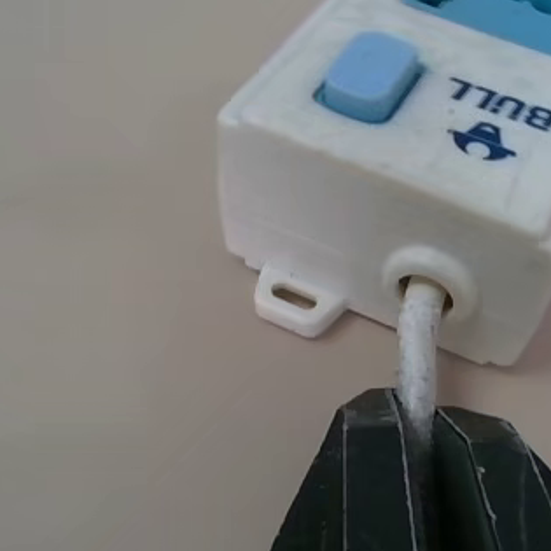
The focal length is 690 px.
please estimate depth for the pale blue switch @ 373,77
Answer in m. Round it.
about 0.11 m

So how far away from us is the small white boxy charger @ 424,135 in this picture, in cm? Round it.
about 11 cm

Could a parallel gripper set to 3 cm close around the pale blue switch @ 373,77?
yes

